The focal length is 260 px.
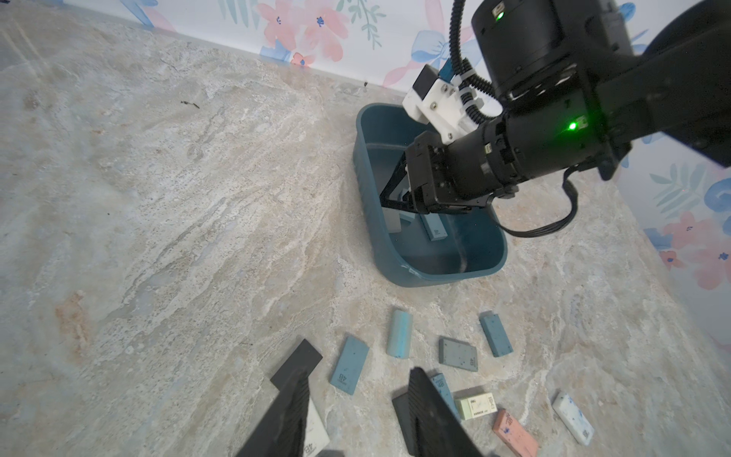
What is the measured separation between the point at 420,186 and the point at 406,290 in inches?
5.13

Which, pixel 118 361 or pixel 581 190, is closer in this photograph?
pixel 118 361

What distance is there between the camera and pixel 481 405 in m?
0.268

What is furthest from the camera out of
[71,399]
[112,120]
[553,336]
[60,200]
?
[553,336]

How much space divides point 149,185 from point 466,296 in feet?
1.298

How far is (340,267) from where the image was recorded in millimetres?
302

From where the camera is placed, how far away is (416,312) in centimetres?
30.6

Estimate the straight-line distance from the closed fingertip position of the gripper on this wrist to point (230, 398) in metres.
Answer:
0.186

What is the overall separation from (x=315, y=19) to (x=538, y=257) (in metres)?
0.516

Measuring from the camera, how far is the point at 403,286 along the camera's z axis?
315 millimetres

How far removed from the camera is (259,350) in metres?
0.241

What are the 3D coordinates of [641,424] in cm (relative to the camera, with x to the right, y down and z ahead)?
(36.3, 23.2, 33.0)

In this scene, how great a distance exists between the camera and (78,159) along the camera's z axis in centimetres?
26.9

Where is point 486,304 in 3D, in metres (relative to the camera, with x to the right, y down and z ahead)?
(0.168, 0.090, 0.343)

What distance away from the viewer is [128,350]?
0.700 feet

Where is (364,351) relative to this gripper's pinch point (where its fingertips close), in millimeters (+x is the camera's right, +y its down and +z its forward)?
(4, 62, 164)

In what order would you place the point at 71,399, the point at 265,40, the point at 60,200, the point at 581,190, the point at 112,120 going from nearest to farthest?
1. the point at 71,399
2. the point at 60,200
3. the point at 112,120
4. the point at 265,40
5. the point at 581,190

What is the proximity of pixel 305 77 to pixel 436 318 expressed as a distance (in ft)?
1.346

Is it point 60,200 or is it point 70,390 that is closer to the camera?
point 70,390

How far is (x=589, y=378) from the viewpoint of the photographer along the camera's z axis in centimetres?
33.9

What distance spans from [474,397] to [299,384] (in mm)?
260

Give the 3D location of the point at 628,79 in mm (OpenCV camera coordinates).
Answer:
(144, -77, 137)

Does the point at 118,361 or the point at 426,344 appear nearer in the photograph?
the point at 118,361

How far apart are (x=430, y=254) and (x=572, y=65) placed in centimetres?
22.7

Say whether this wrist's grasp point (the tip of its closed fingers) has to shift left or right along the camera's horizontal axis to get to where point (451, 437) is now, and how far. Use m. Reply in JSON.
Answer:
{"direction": "right", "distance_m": 0.022}

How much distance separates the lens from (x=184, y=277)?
24.9 centimetres

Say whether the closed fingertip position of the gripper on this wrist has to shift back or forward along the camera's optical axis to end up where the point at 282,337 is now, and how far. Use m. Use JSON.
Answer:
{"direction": "forward", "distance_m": 0.156}
